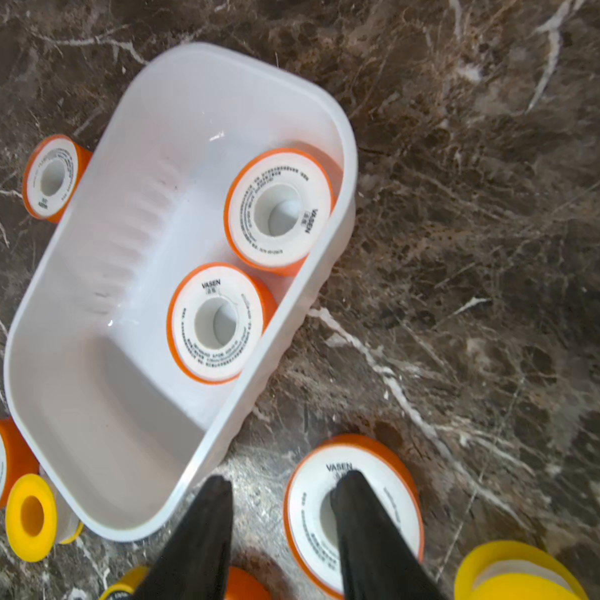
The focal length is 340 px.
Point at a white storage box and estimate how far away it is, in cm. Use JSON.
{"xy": [126, 430], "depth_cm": 25.0}
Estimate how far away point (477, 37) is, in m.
0.200
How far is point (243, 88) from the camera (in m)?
0.193
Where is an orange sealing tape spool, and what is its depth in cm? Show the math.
Pixel: (60, 159)
Opposite edges: (32, 216), (69, 138)
Size in pixels = sqrt((69 - 32)^2 + (216 - 138)^2) = 86 px
Actual size: about 7.2 cm
Distance = focal length * actual size / size in pixels = 340 * 7.2 / 86 = 28.5 cm
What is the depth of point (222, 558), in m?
0.083
